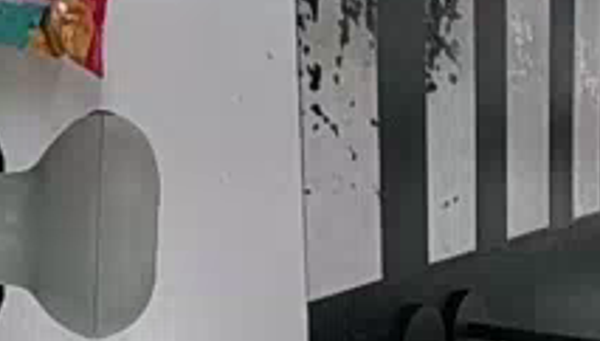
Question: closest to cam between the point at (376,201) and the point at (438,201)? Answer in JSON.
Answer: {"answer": "point at (376,201)"}

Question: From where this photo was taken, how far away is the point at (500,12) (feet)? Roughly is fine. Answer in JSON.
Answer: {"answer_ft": 9}

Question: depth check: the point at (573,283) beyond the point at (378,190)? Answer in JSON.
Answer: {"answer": true}

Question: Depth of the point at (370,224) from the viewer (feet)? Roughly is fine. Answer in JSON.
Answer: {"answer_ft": 7}

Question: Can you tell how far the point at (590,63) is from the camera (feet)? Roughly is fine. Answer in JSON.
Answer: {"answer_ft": 13}

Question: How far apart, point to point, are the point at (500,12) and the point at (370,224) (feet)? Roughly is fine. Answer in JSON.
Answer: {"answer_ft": 4}

